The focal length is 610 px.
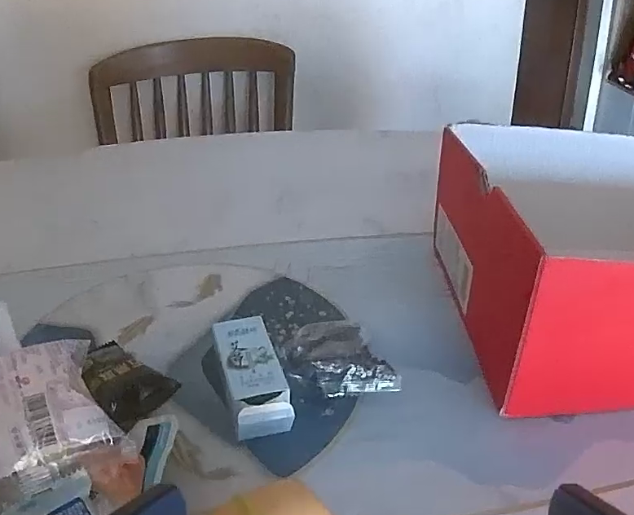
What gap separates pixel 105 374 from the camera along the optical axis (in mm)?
322

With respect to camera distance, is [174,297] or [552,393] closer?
[552,393]

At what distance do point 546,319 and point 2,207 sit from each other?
57.4cm

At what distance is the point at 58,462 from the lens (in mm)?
256

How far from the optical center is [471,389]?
0.356 meters

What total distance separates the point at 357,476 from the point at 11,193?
548 millimetres

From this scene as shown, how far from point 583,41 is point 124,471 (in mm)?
3337

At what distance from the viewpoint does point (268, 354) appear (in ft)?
1.109

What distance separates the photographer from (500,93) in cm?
145.5

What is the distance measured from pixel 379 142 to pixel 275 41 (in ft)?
2.321

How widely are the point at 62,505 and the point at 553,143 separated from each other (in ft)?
1.410

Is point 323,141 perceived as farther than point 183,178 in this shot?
Yes

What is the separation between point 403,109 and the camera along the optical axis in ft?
4.751

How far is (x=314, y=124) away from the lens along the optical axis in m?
1.439

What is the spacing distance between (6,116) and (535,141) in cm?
127.4

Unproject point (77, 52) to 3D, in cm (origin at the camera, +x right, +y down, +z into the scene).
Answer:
(-54.8, -48.2, 126.6)

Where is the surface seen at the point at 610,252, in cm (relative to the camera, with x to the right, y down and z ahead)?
(26.5, -1.1, 50.8)

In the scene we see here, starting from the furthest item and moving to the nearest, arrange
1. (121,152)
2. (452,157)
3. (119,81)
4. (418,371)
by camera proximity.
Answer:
(119,81), (121,152), (452,157), (418,371)

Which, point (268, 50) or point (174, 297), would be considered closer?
point (174, 297)

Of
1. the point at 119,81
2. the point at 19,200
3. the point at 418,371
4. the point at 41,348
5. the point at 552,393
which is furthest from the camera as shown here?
the point at 119,81

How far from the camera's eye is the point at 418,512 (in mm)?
277

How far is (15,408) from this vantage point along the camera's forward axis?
25.9cm

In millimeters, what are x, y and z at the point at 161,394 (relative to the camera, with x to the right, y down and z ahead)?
(-89, 75, 329)
